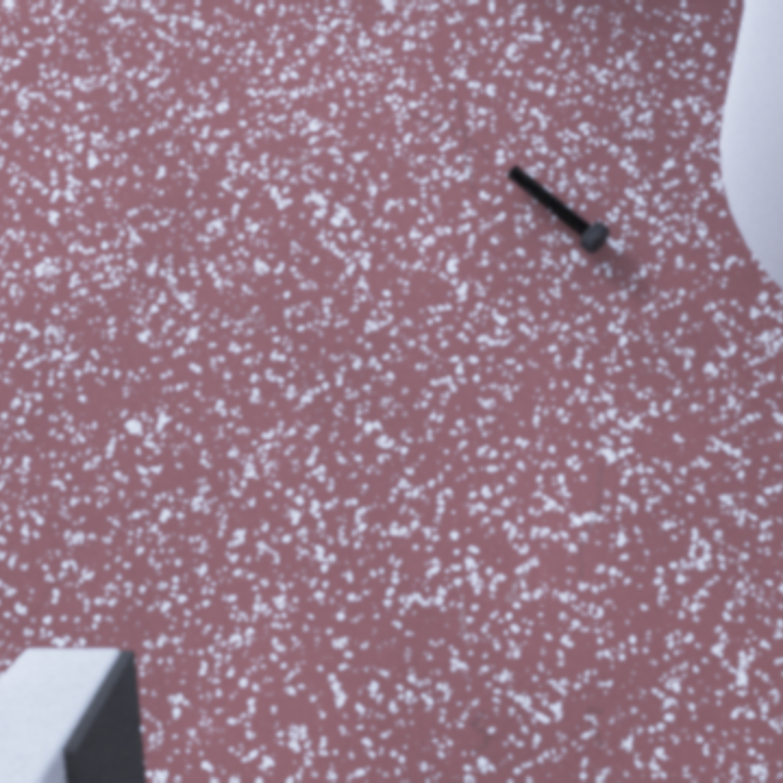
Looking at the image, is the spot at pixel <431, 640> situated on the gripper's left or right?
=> My answer: left.
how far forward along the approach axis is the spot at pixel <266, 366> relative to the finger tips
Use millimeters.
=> Approx. 106 millimeters.
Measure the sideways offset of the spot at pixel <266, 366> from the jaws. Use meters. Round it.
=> Should be 0.05 meters to the left.
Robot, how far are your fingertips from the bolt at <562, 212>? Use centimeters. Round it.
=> Close to 12 centimeters.
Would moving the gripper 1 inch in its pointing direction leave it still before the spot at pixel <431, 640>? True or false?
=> True.
